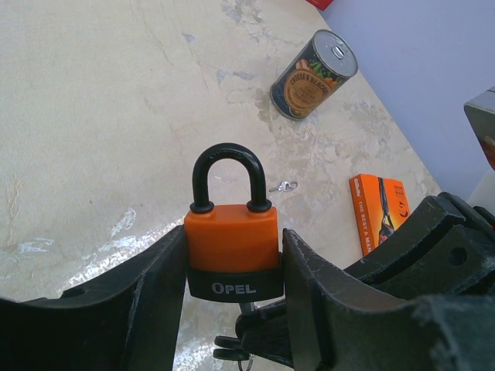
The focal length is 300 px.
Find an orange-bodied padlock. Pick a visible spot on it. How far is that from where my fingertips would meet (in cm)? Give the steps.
Where the fingertips would meet: at (235, 237), depth ≈ 14.8 cm
Orange-bodied padlock: at (233, 239), depth ≈ 13.1 cm
Ahead = object depth - fingertip depth = 13.1 - 14.8 = -1.7 cm
Right of the fingertips ≈ 0.0 cm
Down from the fingertips ≈ -0.2 cm
Distance = √(ahead² + right² + down²) = √((-1.7)² + 0.0² + (-0.2)²) = 1.7 cm
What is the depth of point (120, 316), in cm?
6.7
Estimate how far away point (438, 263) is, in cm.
12.1
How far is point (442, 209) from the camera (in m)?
0.134
